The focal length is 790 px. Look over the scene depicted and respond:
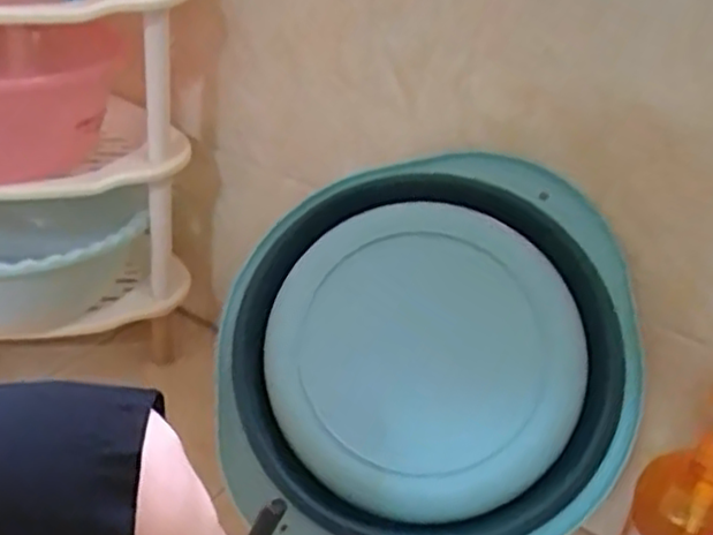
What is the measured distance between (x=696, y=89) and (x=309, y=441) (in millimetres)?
413

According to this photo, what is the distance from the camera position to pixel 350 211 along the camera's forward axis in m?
0.767

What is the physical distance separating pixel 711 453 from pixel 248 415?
1.360ft

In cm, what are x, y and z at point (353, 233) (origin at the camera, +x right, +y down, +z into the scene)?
(-0.4, -3.2, 74.2)

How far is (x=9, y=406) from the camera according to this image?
0.332m

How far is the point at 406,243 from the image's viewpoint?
73.1 centimetres

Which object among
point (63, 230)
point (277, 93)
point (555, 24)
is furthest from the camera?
point (63, 230)

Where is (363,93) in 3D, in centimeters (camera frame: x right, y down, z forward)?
(0.7, -18.3, 82.8)

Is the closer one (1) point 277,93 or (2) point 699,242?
(2) point 699,242

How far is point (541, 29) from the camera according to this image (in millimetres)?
693

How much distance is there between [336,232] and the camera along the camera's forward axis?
74.4 centimetres

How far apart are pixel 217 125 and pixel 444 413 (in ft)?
1.615

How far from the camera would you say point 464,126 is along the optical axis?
0.820 m

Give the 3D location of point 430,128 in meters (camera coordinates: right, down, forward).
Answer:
(0.076, -0.145, 0.826)

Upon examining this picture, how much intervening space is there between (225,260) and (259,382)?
39.1 centimetres

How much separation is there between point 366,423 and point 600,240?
0.865 ft

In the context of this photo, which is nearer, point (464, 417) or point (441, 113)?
point (464, 417)

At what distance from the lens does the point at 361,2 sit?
2.595 feet

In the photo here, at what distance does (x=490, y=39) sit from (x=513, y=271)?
0.219 m

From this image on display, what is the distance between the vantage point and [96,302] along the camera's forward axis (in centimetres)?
101.1

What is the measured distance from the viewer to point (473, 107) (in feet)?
2.649

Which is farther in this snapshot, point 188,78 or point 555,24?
point 188,78

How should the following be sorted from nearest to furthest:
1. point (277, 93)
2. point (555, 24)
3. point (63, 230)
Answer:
point (555, 24), point (277, 93), point (63, 230)
